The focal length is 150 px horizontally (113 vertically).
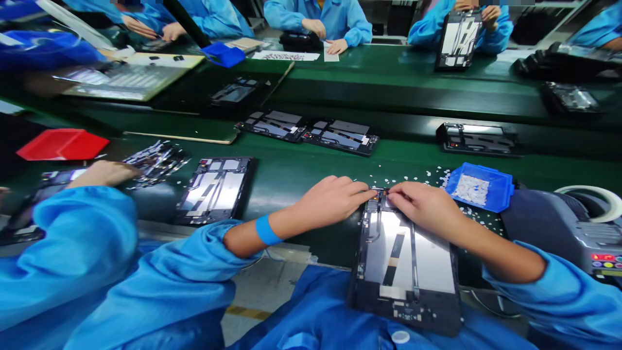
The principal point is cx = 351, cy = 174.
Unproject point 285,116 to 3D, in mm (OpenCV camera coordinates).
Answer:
(-244, -283, 570)

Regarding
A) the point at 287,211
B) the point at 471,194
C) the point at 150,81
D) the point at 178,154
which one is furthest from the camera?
the point at 150,81

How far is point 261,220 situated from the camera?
0.24 meters

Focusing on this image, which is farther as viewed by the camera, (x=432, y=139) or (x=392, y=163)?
(x=432, y=139)

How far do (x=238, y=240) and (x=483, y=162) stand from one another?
26.36 inches

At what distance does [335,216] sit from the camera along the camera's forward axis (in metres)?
0.24

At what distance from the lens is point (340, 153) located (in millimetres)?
504

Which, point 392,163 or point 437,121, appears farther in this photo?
point 437,121

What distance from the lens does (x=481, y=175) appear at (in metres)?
0.46

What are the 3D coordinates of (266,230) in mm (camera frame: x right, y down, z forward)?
(-127, 109, 230)

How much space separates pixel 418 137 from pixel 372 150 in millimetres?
204

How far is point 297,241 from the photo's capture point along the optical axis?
0.52 meters

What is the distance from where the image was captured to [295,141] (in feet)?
1.70

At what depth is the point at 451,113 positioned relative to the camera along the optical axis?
61.5cm

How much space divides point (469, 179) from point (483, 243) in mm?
325

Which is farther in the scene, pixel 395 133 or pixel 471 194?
pixel 395 133

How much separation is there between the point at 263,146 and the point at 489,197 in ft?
2.36

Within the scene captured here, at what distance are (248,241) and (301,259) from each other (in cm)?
19.9

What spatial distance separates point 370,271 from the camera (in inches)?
9.54

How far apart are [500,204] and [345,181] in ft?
1.34

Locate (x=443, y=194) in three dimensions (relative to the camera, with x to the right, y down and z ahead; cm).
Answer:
(14.0, 3.9, 23.5)

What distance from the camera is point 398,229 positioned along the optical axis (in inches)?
10.74

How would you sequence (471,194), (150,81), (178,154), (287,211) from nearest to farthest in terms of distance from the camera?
(287,211), (471,194), (178,154), (150,81)
